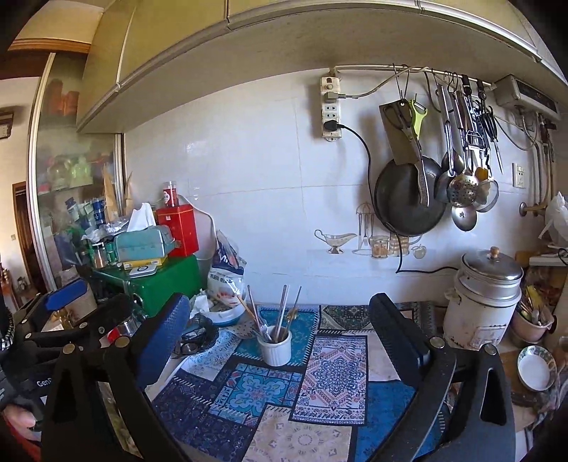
**Taking depth into account, what's the distance between point (415, 354) and point (306, 129)?**
Straight line: 0.654 meters.

**Say the depth of point (230, 351).**
It's roughly 0.609 meters from the lens.

**How long would a straight line from point (169, 83) to point (239, 59) be?**
Best guess: 0.232 meters.

**How much further from the camera does point (306, 129) appear to be than point (239, 59)?**
Depth difference is 0.166 meters.

**Distance between point (163, 148) and point (230, 351) please**
I get 0.817 meters.

**Which is farther away in this picture, point (169, 83) or point (163, 148)?**
It would be point (163, 148).

**In this picture, how far from the camera is point (415, 354)?**
Somewhere near 0.065 meters.

